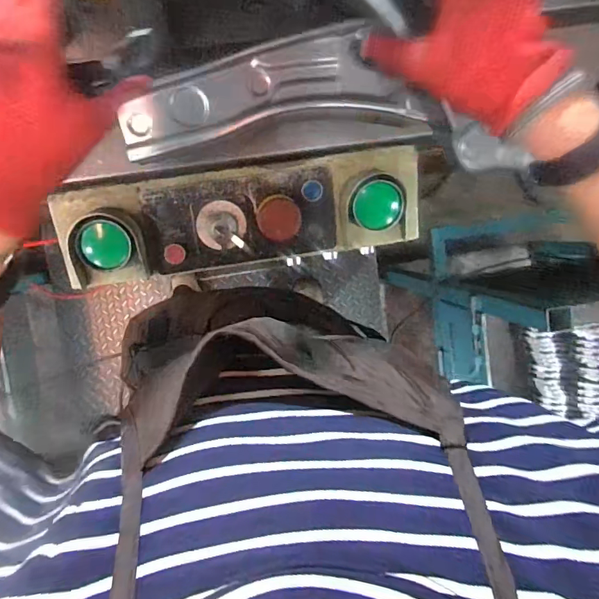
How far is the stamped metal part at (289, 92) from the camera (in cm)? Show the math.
Endpoints: (121, 131), (414, 92)
Real span ~ 32.7 cm
Span in pixels = sqrt((414 - 121)**2 + (131 - 92)**2) = 296 px
Focal length ~ 450 px
Distance = focal length * real span / span in pixels = 450 * 32.7 / 296 = 49.7 cm
